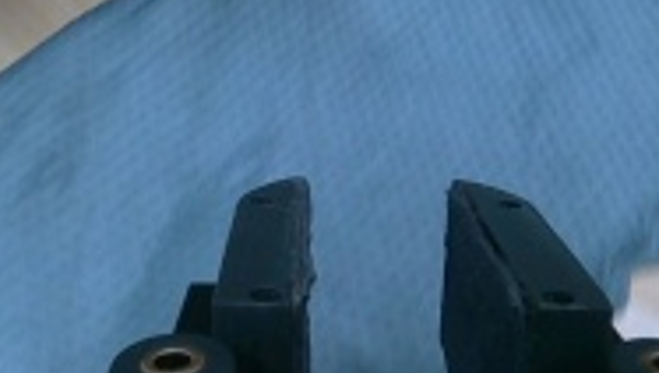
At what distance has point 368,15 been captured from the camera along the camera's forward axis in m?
0.175

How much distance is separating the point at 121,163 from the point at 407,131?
0.059m

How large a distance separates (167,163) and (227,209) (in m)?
0.017

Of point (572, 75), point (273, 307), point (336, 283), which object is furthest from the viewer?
point (572, 75)

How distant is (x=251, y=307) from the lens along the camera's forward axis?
0.073 metres

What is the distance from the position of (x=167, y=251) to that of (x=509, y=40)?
8.7 cm

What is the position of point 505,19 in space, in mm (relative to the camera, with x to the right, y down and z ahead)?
(39, -37, 174)

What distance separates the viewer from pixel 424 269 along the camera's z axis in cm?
13.9

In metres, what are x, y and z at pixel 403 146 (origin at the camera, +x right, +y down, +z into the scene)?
(0.015, -0.008, 0.155)

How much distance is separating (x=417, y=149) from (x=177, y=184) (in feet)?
0.158

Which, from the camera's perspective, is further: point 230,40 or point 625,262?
point 230,40

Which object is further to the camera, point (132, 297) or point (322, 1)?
point (322, 1)

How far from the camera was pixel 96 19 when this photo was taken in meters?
0.179

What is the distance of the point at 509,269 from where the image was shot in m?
0.080

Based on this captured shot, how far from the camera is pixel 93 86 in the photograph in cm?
16.8

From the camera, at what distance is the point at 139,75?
0.555ft

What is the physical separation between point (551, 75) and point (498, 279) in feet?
0.312

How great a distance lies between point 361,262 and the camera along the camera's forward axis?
0.140 meters

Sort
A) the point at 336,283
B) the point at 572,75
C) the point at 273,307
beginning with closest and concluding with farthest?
the point at 273,307, the point at 336,283, the point at 572,75

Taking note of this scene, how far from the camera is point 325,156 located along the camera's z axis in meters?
0.154

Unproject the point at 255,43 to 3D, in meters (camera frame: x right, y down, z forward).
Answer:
(-0.017, -0.032, 0.172)

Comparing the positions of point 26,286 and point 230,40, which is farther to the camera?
point 230,40

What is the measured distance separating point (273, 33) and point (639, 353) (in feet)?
0.401
